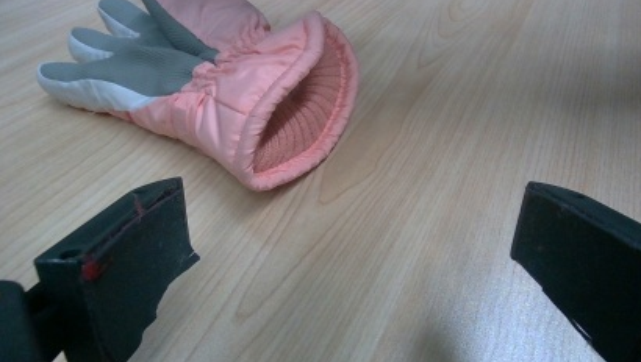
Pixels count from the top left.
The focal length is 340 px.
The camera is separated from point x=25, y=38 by 0.29m.
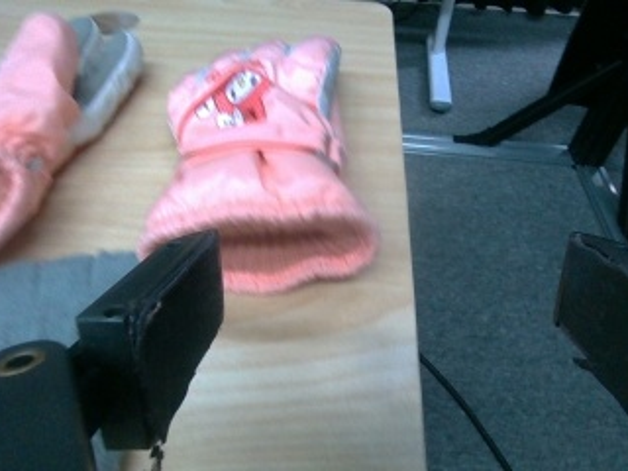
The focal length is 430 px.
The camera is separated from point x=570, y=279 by 0.09m.
